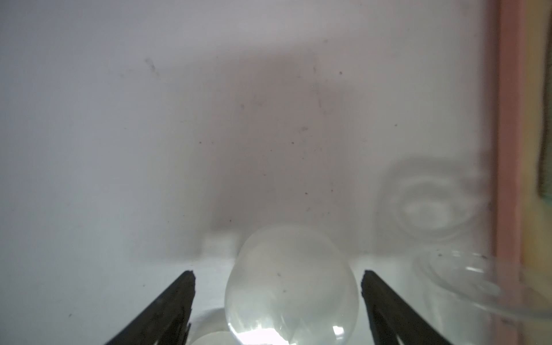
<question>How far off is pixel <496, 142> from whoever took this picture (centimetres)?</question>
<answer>roughly 10.8 cm</answer>
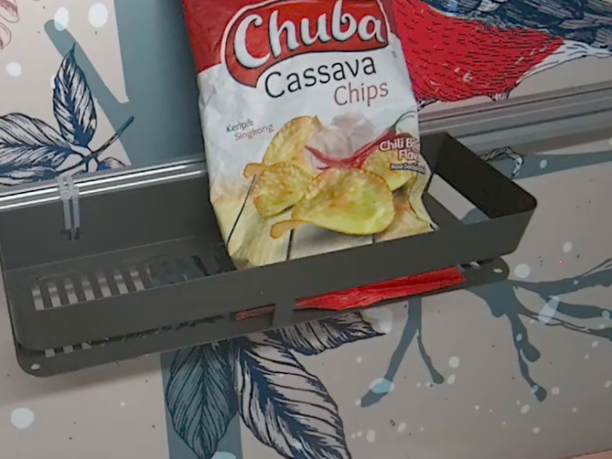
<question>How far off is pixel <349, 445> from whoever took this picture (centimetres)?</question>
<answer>roughly 76.0 cm</answer>
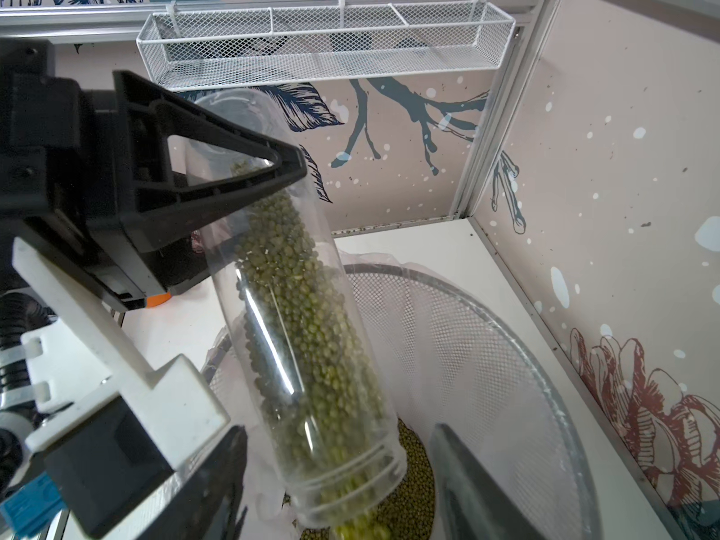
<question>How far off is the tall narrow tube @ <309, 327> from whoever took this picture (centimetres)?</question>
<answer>roughly 12.7 cm</answer>
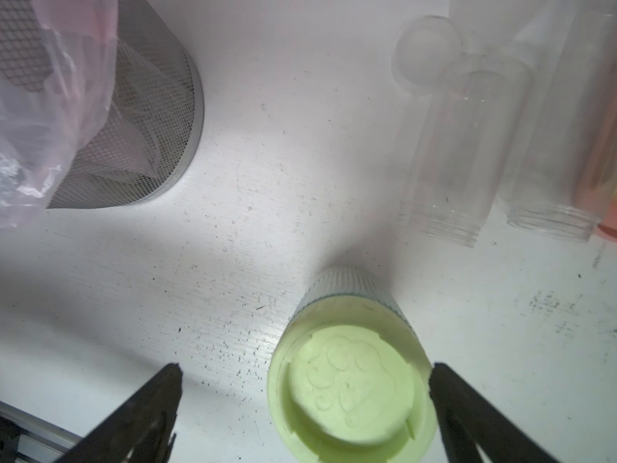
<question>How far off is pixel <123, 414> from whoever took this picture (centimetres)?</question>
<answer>roughly 7.0 cm</answer>
